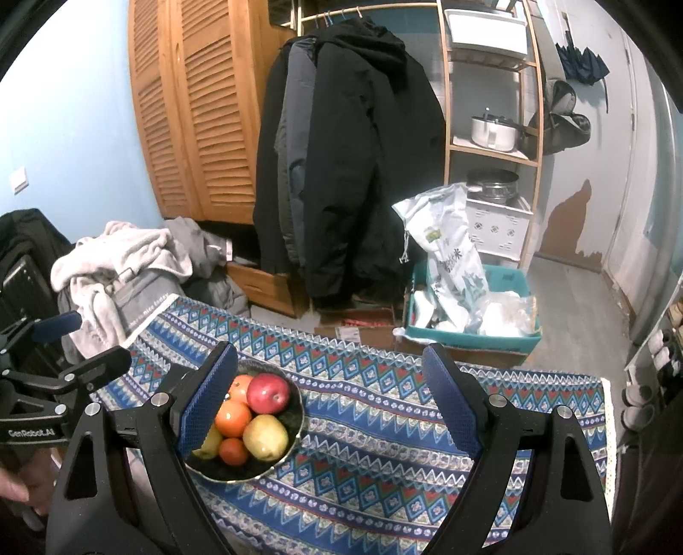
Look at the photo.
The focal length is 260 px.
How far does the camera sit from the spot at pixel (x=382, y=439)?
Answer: 0.356 meters
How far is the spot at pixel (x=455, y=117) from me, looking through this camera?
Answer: 0.774 meters
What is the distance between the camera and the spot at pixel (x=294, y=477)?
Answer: 0.300 meters
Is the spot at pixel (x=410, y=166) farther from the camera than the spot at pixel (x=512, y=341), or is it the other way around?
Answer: the spot at pixel (x=410, y=166)
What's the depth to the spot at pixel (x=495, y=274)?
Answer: 0.678 meters
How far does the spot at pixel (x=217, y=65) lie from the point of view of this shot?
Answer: 0.560 meters
